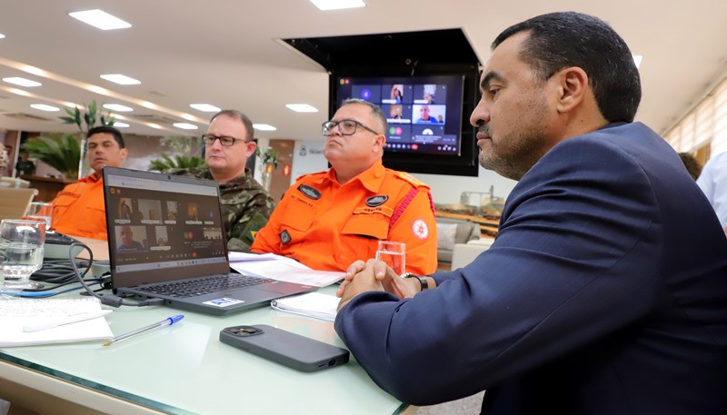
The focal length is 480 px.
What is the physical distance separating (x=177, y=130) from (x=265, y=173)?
2.59 m

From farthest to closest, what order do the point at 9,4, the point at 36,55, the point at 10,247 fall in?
the point at 36,55 → the point at 9,4 → the point at 10,247

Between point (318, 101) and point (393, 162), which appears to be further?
point (318, 101)

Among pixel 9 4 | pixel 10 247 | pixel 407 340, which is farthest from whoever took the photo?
pixel 9 4

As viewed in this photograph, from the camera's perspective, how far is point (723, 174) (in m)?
2.55

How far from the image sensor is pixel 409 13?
4.24 metres

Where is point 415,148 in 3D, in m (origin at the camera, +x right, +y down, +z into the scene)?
(0.43, -0.48, 3.92)

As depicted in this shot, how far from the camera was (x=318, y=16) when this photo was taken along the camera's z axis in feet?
14.8

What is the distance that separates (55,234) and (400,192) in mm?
1189

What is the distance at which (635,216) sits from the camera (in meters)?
0.57

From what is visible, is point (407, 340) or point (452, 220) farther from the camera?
point (452, 220)

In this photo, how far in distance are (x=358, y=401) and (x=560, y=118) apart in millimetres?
598

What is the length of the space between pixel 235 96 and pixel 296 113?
1487mm

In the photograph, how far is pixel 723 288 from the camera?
62 centimetres

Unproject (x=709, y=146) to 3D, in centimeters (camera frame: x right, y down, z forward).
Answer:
(426, -75, 592)

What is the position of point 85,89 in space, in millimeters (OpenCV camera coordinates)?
(-5132, -2184, 8875)

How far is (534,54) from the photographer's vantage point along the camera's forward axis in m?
0.85

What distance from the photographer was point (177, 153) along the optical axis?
13.8 m

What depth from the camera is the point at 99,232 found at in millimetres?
2545

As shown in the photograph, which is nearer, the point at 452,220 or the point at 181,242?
the point at 181,242

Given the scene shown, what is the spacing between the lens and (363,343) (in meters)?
0.65

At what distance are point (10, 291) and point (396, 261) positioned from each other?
2.73ft

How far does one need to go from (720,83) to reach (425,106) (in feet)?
12.9
